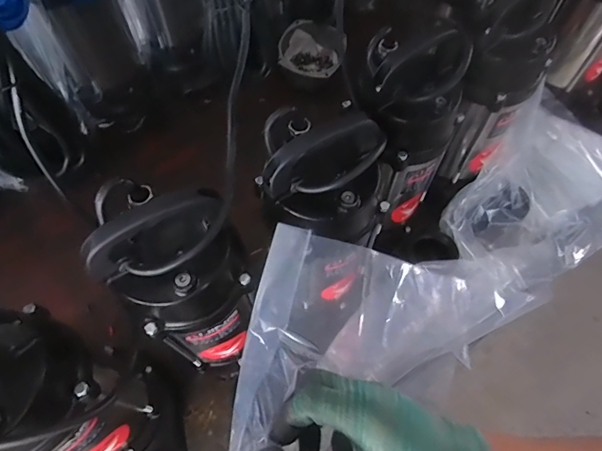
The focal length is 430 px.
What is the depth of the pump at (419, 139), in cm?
55.0
